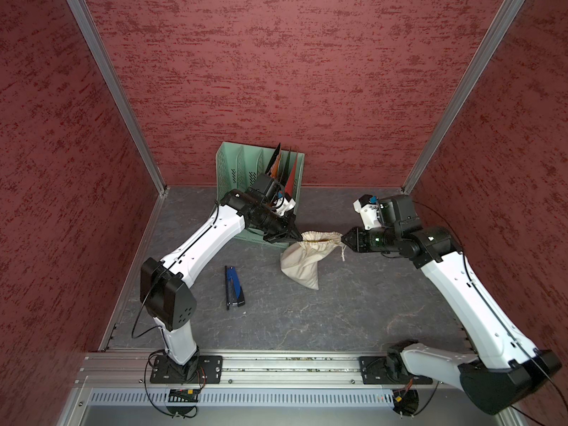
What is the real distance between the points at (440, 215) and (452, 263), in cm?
68.3
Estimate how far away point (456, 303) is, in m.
0.45
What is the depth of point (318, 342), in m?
0.81
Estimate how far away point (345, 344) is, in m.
0.81
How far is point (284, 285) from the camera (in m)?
0.93
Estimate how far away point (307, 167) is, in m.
1.18
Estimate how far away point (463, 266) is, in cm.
45.5
